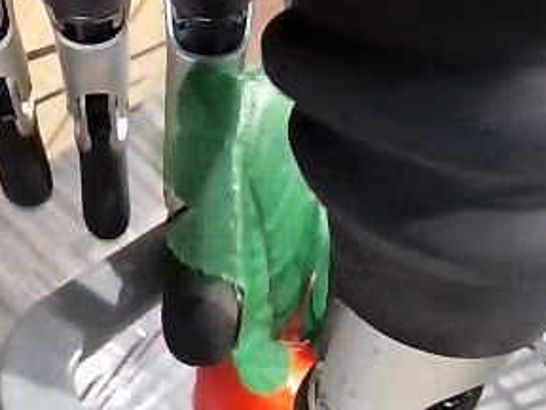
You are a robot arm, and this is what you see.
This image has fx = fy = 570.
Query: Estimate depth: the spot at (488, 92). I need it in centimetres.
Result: It's about 6.1 centimetres away.
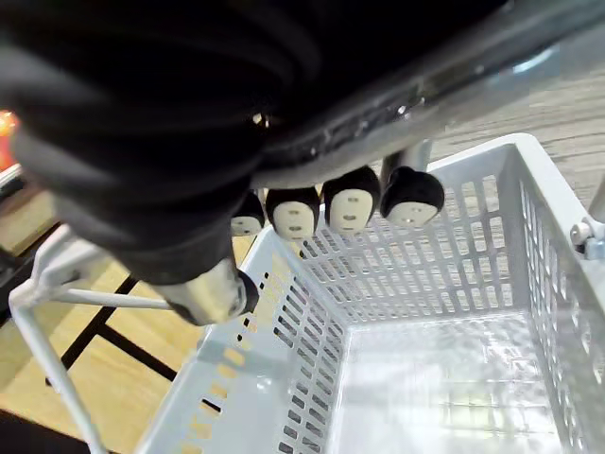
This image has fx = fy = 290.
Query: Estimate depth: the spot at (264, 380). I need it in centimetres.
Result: It's about 27.4 centimetres away.
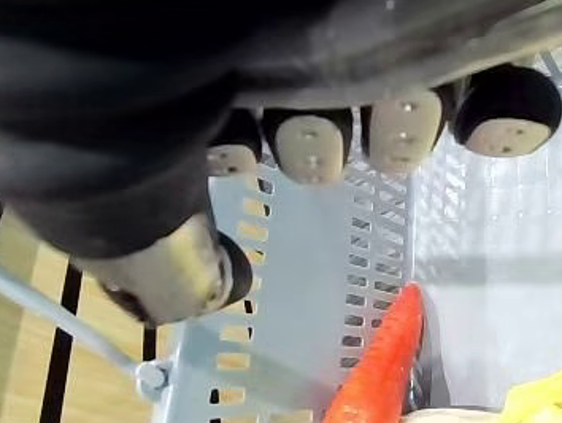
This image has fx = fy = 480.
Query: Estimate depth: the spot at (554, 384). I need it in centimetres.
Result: It's about 23.4 centimetres away.
